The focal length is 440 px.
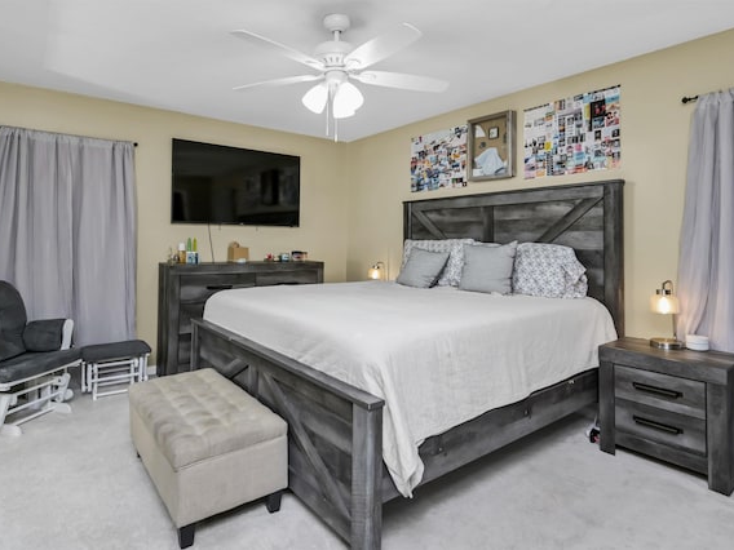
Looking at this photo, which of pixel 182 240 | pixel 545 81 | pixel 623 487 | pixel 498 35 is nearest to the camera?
pixel 623 487

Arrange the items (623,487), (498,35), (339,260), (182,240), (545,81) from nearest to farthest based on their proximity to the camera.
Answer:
(623,487), (498,35), (545,81), (182,240), (339,260)

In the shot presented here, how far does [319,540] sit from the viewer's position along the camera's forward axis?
186 cm

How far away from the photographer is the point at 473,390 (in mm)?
2075

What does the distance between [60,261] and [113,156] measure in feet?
3.42

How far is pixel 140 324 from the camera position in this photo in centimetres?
427

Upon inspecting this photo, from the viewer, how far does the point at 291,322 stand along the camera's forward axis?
2278 mm

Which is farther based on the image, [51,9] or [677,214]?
[677,214]

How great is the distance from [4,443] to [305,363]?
2.13 meters

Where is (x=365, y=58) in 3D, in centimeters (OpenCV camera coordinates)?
(-1, -115, 236)

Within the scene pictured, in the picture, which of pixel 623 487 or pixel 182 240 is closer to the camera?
pixel 623 487

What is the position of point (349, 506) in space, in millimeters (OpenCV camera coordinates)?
(-71, 929, 1777)

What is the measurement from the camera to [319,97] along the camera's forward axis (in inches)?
105

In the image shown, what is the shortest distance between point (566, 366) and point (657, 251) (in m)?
1.10

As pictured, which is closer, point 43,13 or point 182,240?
point 43,13

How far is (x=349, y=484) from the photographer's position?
1.78 m

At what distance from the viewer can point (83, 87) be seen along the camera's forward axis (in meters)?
3.62

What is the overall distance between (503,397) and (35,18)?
11.0 ft

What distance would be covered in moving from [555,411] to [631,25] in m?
2.33

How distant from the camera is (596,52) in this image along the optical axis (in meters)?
3.03

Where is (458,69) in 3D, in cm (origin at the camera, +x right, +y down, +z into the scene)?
(67, -153, 331)

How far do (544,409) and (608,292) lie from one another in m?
1.14

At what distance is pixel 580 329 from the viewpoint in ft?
9.29
